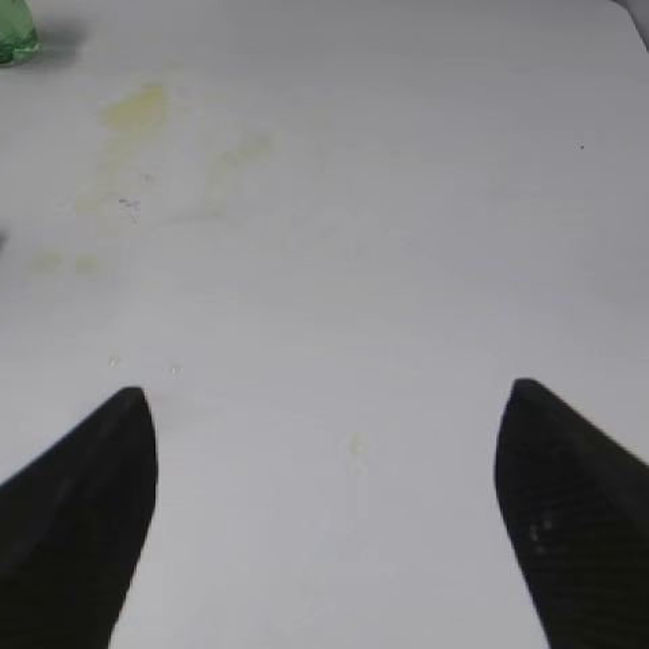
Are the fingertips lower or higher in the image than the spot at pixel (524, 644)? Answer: The fingertips are higher in the image.
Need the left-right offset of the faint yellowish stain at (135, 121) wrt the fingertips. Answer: Probably 136 millimeters left.
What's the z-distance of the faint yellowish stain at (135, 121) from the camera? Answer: It's 490 millimeters away.
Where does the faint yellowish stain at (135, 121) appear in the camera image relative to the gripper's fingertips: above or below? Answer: In the camera image, the faint yellowish stain at (135, 121) is above the gripper's fingertips.
